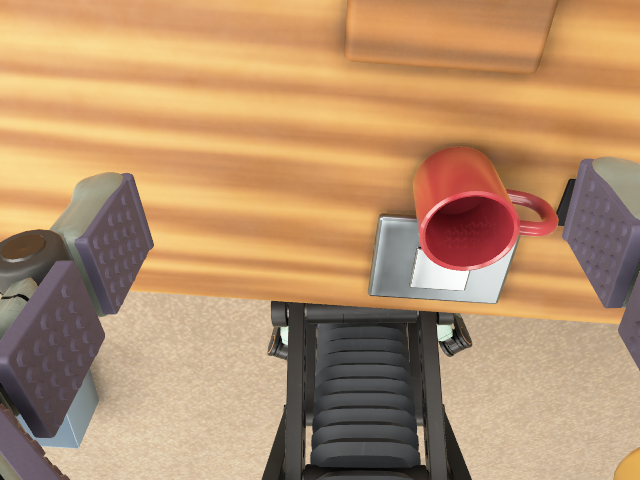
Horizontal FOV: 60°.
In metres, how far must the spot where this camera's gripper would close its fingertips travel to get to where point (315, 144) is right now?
0.29

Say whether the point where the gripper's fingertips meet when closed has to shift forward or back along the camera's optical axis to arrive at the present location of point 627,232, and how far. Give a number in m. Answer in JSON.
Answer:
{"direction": "back", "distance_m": 0.031}

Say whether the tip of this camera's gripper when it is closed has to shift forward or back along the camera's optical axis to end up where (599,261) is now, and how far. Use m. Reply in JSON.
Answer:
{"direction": "back", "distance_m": 0.020}

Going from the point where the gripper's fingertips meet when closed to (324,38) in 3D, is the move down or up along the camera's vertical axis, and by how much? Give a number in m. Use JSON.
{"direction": "up", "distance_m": 0.127}

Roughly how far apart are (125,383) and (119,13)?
5.362 ft

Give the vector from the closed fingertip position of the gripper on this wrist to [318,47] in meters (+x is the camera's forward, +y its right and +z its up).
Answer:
(0.238, -0.009, 0.122)

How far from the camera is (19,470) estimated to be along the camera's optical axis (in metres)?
0.07

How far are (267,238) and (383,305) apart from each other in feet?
0.43

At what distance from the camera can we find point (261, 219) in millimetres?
466

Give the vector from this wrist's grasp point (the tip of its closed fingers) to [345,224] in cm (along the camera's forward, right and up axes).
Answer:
(32.6, 1.4, 0.4)

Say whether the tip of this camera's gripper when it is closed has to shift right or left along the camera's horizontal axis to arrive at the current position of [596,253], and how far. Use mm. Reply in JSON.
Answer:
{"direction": "right", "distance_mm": 53}

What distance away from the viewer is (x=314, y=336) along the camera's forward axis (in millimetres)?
975

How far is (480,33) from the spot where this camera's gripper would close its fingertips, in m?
0.26

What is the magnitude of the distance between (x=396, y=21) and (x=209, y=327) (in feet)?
4.55

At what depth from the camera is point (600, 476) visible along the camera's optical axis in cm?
201.9

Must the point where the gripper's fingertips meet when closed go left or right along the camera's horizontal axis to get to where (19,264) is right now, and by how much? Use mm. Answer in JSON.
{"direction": "left", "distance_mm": 66}

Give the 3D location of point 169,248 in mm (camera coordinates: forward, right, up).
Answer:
(488, -133, -8)

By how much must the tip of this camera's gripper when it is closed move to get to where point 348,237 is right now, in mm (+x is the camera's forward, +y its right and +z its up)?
(334, 16, -7)

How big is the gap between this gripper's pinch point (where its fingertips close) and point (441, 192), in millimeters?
246

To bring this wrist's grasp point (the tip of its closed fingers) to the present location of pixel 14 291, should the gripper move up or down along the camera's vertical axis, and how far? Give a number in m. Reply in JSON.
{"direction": "down", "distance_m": 0.019}
